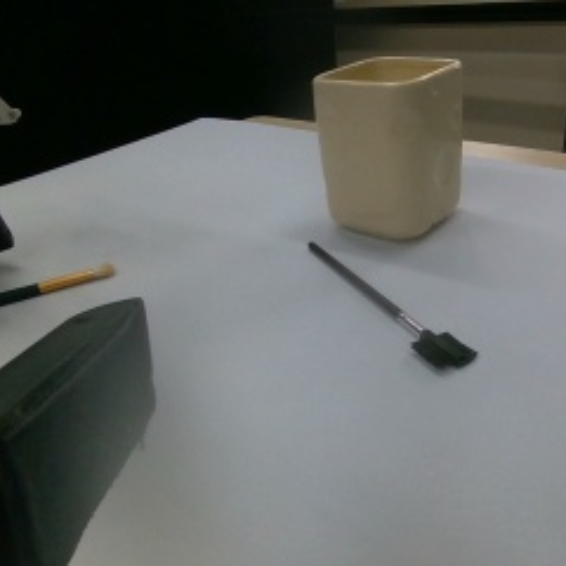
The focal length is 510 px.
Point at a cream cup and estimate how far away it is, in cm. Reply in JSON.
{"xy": [390, 147], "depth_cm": 32.2}
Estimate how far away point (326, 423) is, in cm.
22.9
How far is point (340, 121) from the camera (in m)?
0.34
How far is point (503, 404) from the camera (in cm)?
22.7
